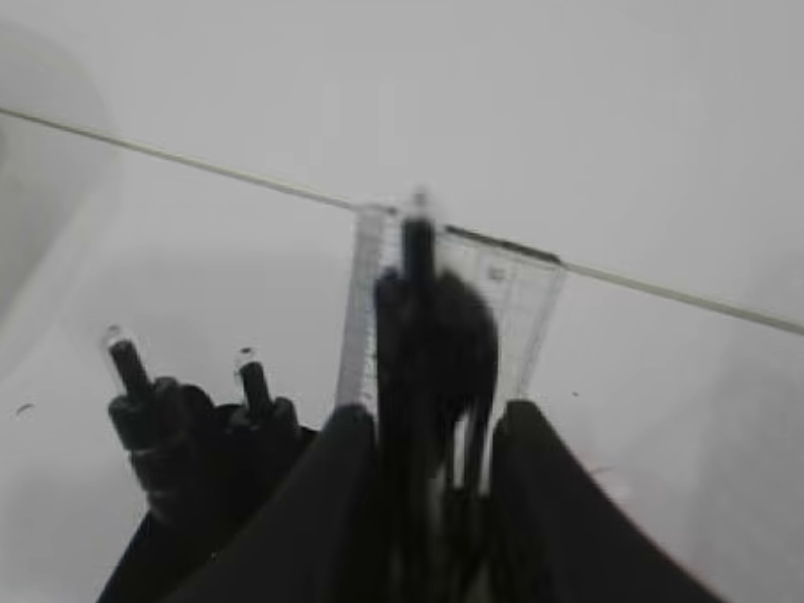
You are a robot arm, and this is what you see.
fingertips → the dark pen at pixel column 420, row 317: 2.1 centimeters
